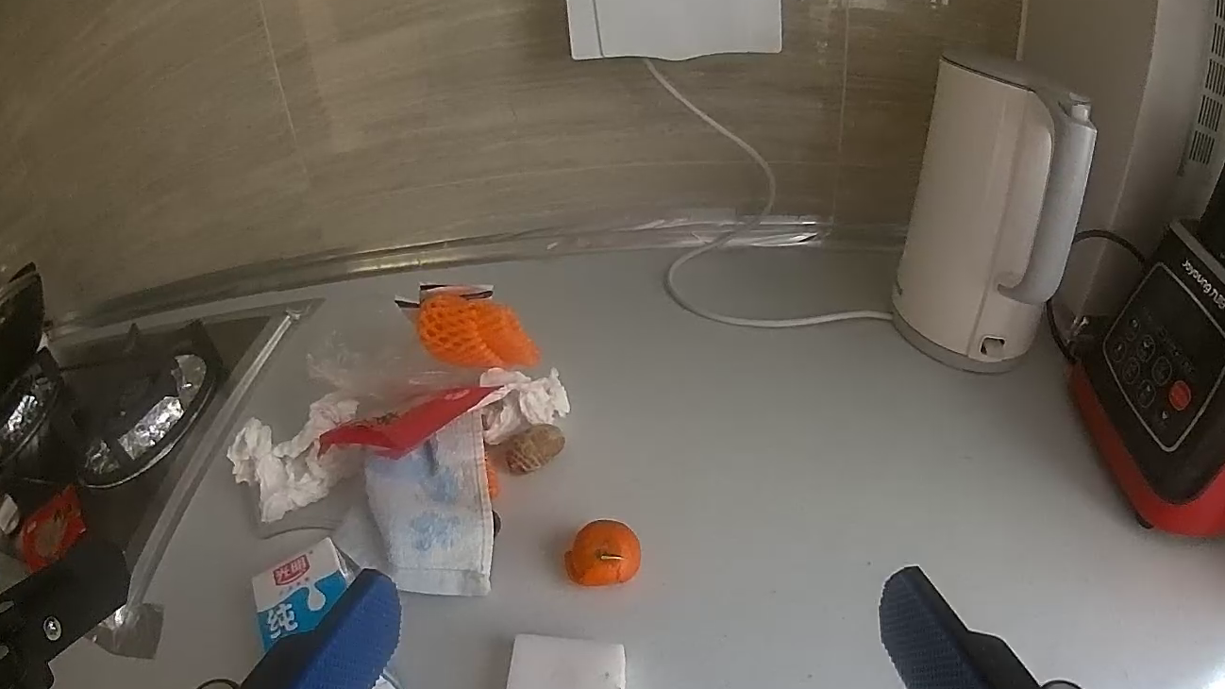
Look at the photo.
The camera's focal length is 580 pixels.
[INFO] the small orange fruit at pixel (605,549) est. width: 4.2cm
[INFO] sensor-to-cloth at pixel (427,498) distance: 33.1cm
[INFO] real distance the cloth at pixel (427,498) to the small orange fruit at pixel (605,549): 11.1cm
